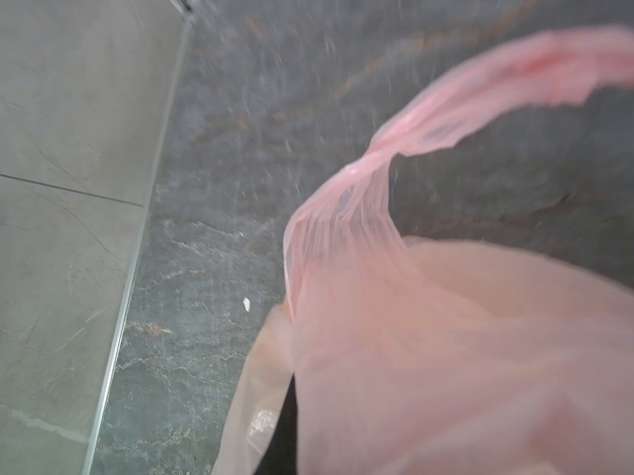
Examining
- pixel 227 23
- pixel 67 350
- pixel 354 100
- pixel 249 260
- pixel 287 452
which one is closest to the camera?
pixel 287 452

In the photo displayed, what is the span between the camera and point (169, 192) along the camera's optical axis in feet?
0.93

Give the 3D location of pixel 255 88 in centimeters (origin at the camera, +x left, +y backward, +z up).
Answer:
(5.9, -24.8, 13.3)

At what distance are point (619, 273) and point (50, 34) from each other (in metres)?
0.48

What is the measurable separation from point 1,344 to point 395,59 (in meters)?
0.45

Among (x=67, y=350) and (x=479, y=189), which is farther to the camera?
(x=67, y=350)

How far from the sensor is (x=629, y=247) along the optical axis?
14.1 cm

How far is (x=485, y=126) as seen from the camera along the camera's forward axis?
17.2 cm

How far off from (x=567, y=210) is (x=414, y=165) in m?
0.09

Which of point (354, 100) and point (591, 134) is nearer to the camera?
point (591, 134)

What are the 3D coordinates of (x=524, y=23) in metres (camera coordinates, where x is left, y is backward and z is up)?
(-0.133, -0.167, 0.129)

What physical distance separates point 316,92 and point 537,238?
185 mm

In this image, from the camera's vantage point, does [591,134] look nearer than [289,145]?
Yes

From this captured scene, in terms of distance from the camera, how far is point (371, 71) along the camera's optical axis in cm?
20.4

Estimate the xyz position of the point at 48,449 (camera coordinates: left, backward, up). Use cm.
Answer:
(32.0, -32.6, -23.7)

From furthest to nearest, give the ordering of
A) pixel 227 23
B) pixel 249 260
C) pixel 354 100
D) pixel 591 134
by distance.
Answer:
pixel 227 23
pixel 249 260
pixel 354 100
pixel 591 134

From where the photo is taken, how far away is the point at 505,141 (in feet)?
0.55

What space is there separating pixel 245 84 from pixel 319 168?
0.12 m

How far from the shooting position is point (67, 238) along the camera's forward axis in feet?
0.98

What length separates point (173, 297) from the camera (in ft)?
0.87

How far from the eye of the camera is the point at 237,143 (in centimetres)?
25.1

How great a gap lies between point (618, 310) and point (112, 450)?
1.375ft

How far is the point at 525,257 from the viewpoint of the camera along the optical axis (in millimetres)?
157
